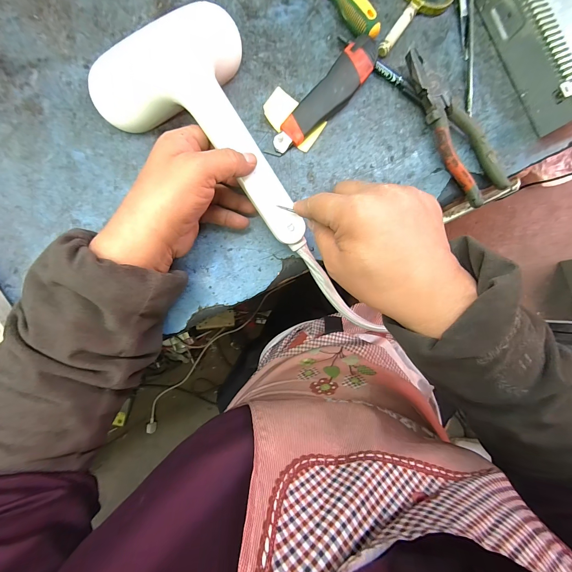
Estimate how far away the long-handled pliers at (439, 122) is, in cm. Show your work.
Edges: (405, 58), (482, 199)
Real size across the view ≈ 19.4 cm
Size in pixels = √((482 - 405)² + (199 - 58)²) = 161 px
Focal length ≈ 280 px
Depth = focal length · real size / size in pixels = 280 · 19.4 / 161 = 33.7 cm
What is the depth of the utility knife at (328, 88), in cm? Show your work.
Edges: (274, 128), (375, 43)
Real size across the view ≈ 15.0 cm
Size in pixels = √((375 - 274)² + (128 - 43)²) = 132 px
Depth = focal length · real size / size in pixels = 280 · 15.0 / 132 = 31.8 cm
